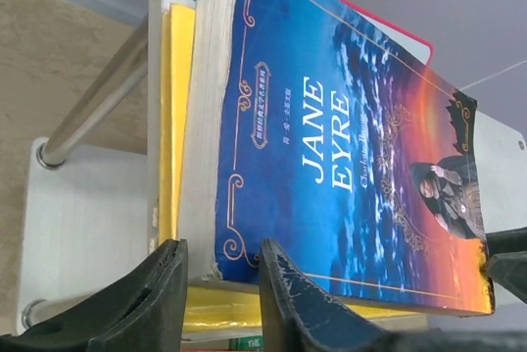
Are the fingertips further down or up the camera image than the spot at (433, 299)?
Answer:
The fingertips are further up in the camera image.
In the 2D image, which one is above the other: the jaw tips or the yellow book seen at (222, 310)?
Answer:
In the 2D image, the jaw tips are above the yellow book seen at (222, 310).
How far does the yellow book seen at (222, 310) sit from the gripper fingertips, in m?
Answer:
Estimated at 0.033 metres.
